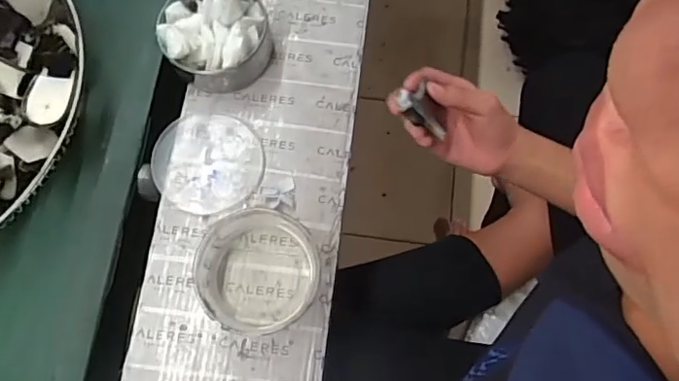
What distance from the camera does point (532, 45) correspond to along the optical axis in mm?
1534

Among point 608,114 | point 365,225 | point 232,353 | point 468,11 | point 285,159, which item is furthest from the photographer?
point 468,11

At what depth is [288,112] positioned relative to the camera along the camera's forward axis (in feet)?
2.046

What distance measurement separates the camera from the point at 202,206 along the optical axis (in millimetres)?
588

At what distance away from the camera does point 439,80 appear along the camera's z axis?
1.666 feet

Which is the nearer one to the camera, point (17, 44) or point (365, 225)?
point (17, 44)

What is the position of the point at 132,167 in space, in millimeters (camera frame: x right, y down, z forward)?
(-236, -26, 618)

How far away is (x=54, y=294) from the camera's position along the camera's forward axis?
57.6 centimetres

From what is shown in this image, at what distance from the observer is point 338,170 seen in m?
0.606

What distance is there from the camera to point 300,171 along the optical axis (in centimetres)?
60.2

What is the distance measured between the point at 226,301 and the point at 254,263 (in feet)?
0.155

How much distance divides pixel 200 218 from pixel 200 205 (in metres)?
0.015

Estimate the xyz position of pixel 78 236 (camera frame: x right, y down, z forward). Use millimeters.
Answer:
(-283, 50, 587)

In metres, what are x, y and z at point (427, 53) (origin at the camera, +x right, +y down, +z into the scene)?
(0.274, -0.426, 1.688)

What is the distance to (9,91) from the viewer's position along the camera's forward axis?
0.572 m

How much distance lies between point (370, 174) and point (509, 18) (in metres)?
0.620

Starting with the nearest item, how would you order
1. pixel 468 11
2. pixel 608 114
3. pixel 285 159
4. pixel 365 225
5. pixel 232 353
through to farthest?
pixel 608 114, pixel 232 353, pixel 285 159, pixel 365 225, pixel 468 11

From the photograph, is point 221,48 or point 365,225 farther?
point 365,225

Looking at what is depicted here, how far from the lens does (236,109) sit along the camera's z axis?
0.626 m

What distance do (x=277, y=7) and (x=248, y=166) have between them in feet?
0.689

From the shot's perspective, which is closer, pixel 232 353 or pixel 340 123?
pixel 232 353

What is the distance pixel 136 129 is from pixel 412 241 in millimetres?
968

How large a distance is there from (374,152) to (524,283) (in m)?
0.842
